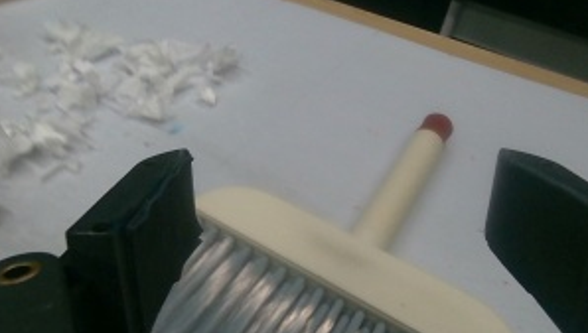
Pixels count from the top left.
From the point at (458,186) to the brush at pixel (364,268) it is 4.6 inches.
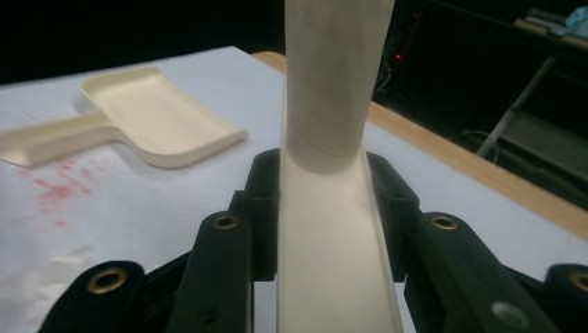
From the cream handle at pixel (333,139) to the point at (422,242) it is 1.5 inches.
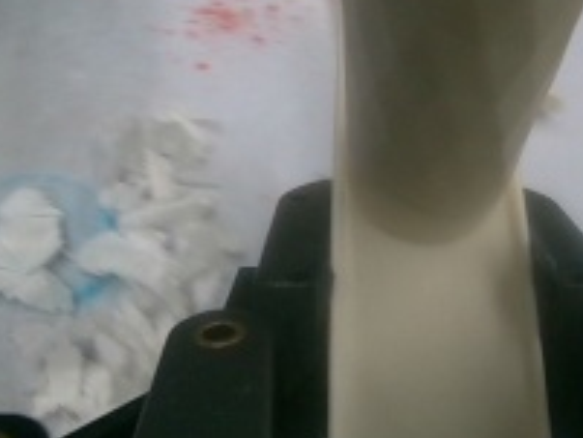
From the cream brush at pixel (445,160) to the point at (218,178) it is 6.3 inches.
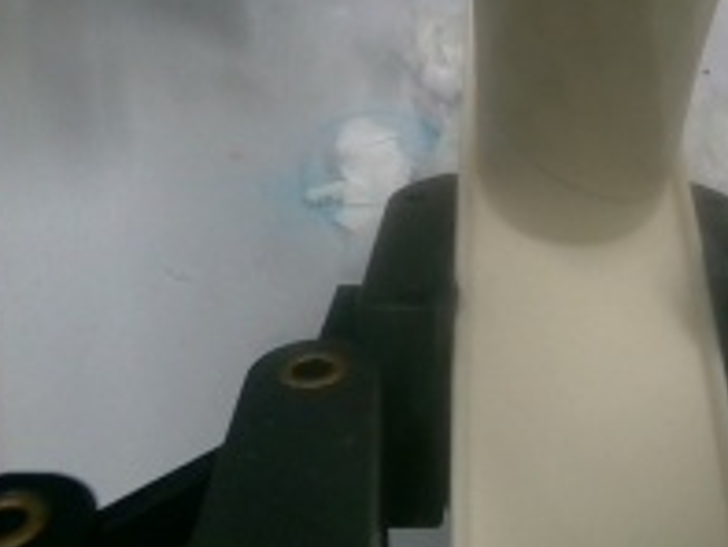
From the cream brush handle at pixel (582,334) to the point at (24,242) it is 7.0 inches.
